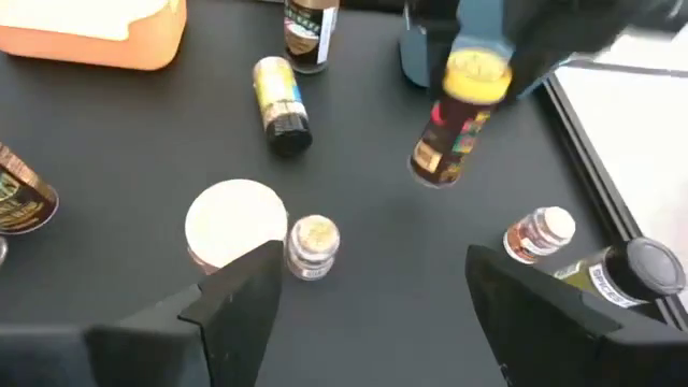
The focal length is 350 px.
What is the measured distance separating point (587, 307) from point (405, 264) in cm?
26.7

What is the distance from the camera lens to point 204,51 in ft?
1.383

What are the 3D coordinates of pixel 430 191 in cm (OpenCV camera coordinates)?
(9.2, -0.3, 37.6)

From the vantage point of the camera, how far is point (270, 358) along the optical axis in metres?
0.271

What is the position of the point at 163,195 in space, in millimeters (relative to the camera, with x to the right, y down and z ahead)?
(-169, 1, 323)

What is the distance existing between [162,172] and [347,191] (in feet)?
0.593

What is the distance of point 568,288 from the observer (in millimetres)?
75

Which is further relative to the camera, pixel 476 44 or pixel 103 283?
pixel 103 283

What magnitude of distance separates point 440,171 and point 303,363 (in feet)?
0.627

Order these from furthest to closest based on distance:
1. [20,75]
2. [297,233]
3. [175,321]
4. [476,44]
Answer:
[20,75] > [297,233] > [476,44] > [175,321]

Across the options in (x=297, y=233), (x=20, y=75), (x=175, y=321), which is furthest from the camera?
(x=20, y=75)

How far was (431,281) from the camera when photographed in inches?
12.79

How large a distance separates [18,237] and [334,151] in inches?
11.30

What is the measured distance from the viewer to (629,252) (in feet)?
0.824

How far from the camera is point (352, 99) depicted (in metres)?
0.423

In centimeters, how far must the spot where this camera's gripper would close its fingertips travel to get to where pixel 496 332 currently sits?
3.9

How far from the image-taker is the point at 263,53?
0.436 meters

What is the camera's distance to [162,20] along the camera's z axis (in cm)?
34.7

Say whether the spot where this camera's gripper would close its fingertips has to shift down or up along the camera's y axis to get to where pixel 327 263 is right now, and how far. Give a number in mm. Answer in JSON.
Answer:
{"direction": "down", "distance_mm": 38}

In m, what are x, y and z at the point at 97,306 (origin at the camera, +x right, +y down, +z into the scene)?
(-0.193, 0.088, 0.268)

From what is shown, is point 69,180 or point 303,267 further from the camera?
point 69,180

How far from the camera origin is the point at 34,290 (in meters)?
0.267

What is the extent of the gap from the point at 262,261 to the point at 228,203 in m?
0.132

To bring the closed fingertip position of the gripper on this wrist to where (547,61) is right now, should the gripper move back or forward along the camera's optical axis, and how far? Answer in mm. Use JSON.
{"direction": "forward", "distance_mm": 114}

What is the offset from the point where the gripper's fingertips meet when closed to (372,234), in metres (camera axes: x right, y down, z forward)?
(0.016, 0.021, 0.230)

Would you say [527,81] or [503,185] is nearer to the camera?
[527,81]

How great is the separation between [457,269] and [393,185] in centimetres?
10.6
